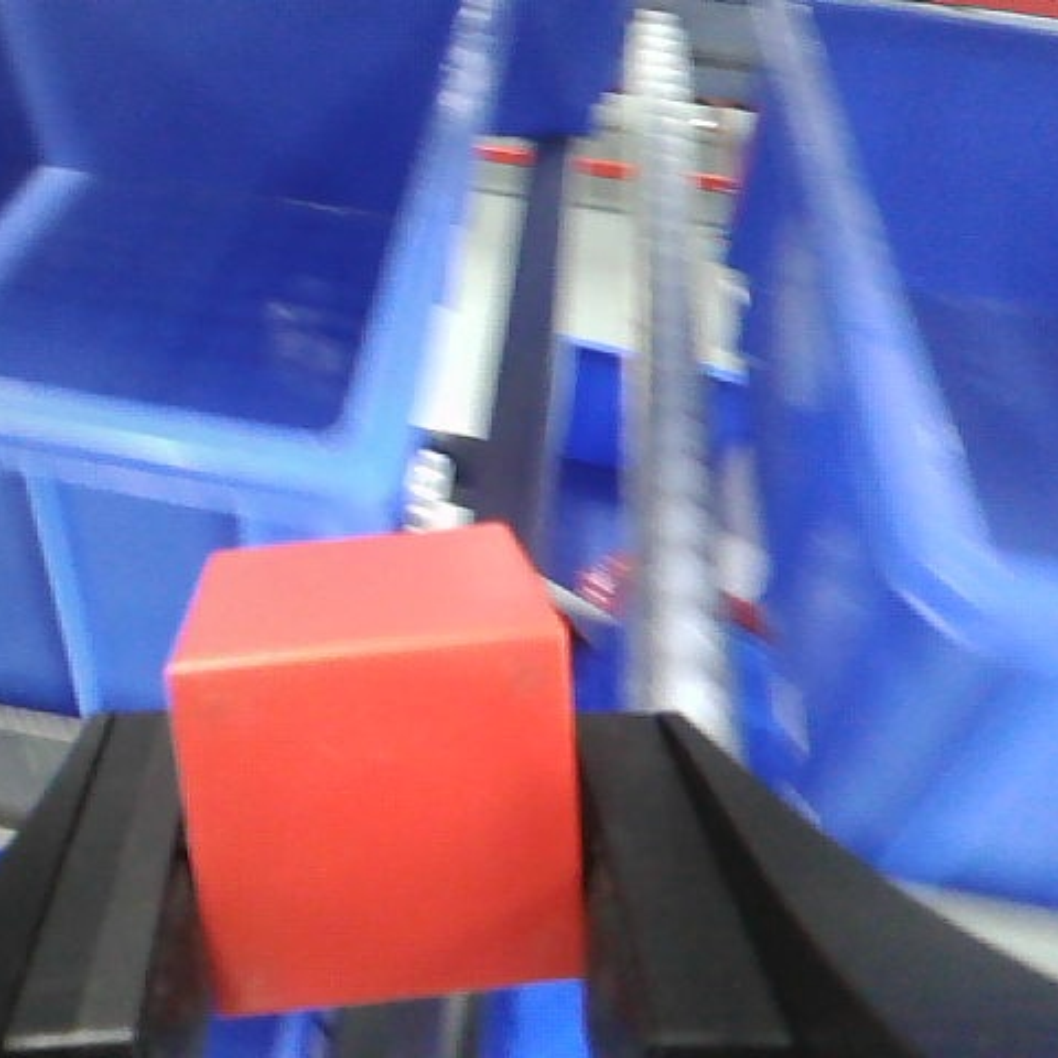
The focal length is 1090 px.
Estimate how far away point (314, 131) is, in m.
0.710
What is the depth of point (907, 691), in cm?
33.6
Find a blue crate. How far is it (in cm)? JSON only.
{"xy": [911, 232], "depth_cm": 68.8}
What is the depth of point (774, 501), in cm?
50.9
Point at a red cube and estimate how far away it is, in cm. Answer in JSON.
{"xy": [371, 688], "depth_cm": 9.1}
